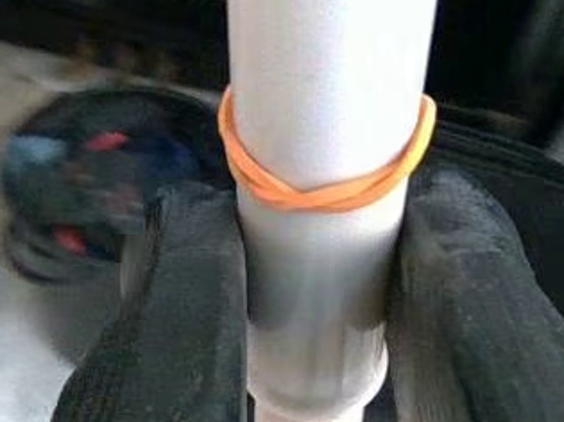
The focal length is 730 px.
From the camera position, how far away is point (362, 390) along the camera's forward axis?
0.107 meters

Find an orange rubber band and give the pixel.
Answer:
(312,195)

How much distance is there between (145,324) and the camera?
0.223ft

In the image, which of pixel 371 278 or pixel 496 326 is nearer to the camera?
pixel 496 326

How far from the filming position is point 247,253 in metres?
0.089

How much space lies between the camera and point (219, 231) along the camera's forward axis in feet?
0.273

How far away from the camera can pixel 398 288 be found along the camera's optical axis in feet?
0.290

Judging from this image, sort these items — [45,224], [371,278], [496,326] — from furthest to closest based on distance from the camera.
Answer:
[45,224], [371,278], [496,326]

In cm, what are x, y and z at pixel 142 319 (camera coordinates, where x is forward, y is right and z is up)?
(6.9, -1.3, -1.0)

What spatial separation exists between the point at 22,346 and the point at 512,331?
0.910m

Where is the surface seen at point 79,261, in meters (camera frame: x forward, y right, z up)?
(0.705, -0.197, -0.049)

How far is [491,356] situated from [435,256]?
0.016 m

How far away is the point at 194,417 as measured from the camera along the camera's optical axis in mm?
61

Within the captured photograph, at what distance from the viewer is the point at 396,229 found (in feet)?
0.281

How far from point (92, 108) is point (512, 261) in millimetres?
770

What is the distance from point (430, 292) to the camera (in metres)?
0.075

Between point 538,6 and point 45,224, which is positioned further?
point 538,6

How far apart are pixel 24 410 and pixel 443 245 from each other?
2.833 feet
